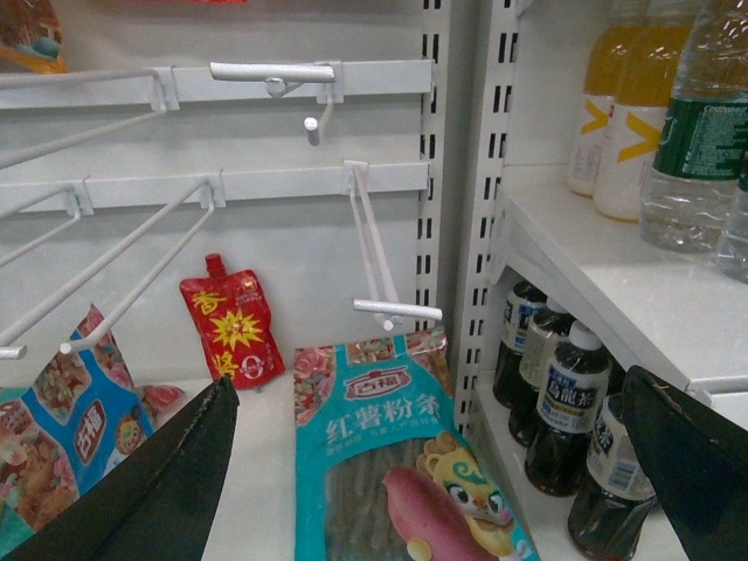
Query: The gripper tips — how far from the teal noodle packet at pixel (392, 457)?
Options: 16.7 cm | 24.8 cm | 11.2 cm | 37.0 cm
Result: 37.0 cm
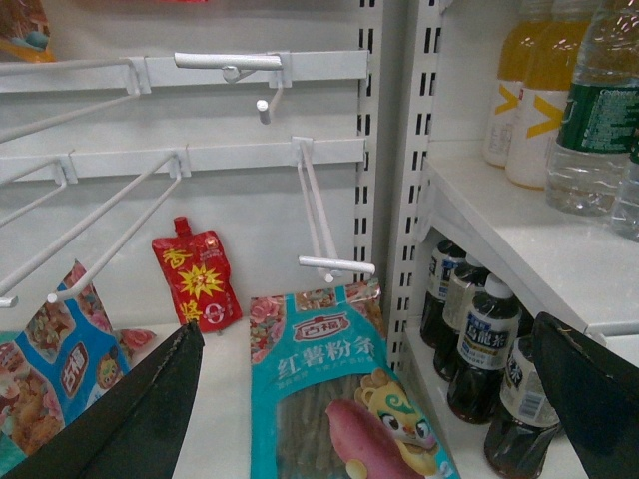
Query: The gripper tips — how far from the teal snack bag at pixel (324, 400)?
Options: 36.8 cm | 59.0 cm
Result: 36.8 cm
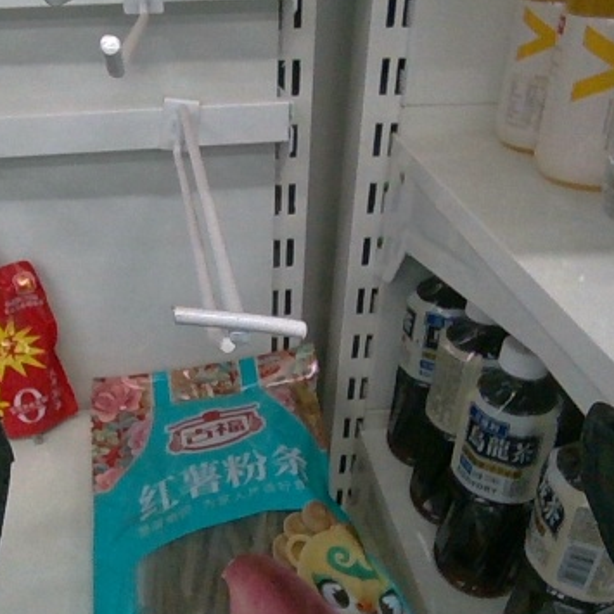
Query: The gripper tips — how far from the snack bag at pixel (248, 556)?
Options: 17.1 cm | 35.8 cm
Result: 35.8 cm
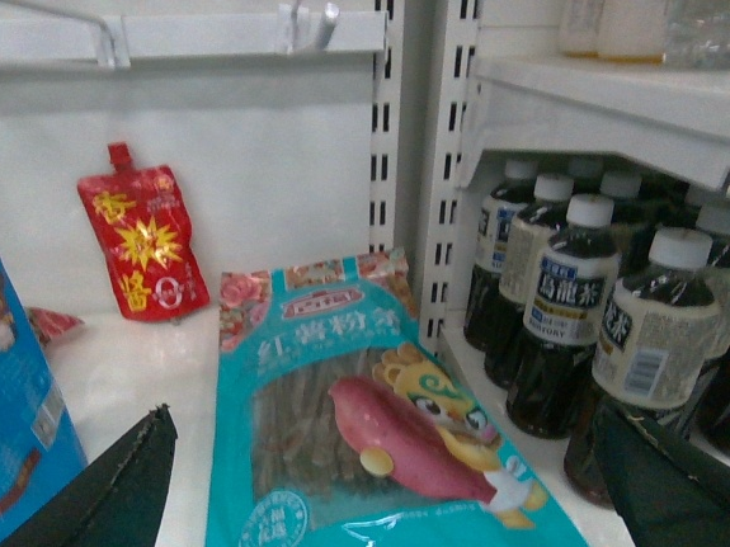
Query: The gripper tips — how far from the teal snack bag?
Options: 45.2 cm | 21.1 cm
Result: 21.1 cm
